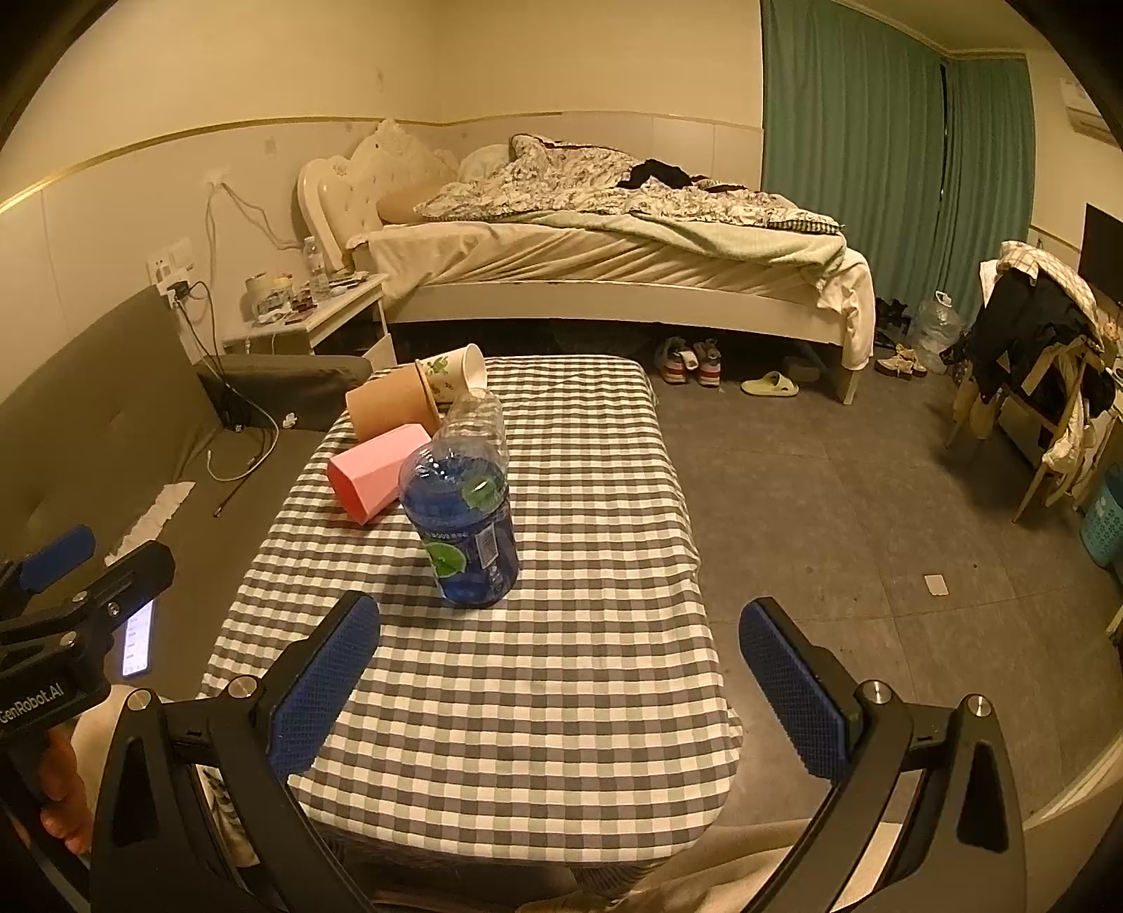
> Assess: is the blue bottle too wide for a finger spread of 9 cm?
Nope
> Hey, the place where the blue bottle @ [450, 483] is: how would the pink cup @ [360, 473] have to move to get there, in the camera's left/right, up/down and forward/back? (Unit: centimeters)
10.3 right, 0.5 down, 8.3 back
